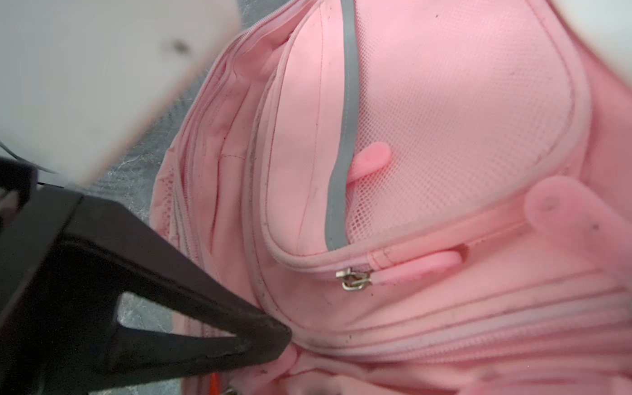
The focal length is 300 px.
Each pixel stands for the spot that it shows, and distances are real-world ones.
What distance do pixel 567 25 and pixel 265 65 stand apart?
17.8 cm

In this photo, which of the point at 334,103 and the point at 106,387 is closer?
the point at 106,387

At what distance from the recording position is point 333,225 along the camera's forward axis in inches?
4.94

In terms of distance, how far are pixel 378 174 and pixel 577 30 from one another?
3.56 inches

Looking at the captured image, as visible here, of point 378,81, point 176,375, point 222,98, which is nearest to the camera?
point 176,375

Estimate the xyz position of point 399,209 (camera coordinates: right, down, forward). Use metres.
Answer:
(0.032, 0.004, 0.112)

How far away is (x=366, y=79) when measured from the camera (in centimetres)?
15.6

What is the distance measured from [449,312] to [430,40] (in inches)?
4.61

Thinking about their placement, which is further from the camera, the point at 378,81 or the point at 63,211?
the point at 378,81

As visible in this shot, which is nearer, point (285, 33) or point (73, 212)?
point (73, 212)

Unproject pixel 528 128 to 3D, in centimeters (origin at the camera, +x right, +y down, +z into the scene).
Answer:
(7.0, -2.1, 9.3)

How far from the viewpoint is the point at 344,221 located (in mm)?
124

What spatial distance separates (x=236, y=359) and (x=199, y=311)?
22 millimetres

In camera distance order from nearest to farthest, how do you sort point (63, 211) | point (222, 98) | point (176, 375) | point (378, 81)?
point (63, 211) < point (176, 375) < point (378, 81) < point (222, 98)

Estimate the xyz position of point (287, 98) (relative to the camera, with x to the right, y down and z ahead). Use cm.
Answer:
(-1.5, -5.3, 18.0)

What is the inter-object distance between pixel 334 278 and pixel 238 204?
0.078 m

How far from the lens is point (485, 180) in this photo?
95mm

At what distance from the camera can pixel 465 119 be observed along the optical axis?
0.112 meters

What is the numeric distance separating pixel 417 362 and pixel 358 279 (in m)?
0.034

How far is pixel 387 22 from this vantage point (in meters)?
0.169

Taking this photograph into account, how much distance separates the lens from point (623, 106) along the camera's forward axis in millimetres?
86

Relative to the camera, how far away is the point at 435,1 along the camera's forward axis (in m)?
0.155

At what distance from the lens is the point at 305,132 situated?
16.1 cm
